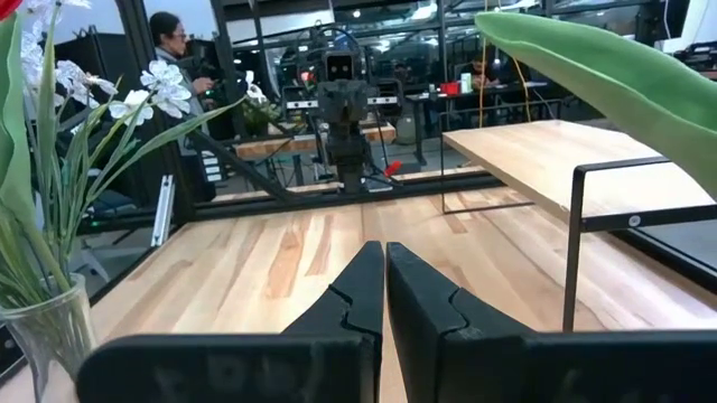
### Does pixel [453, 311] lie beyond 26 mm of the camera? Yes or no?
yes

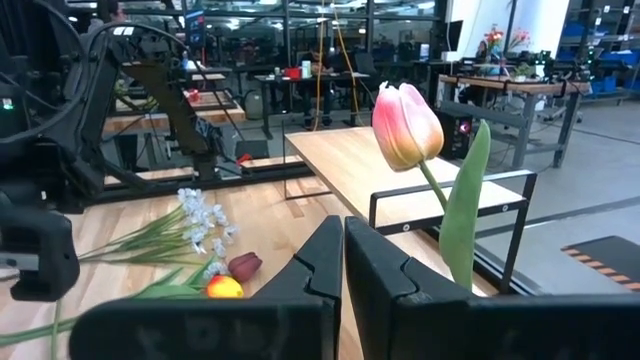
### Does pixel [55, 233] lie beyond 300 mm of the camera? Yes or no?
no

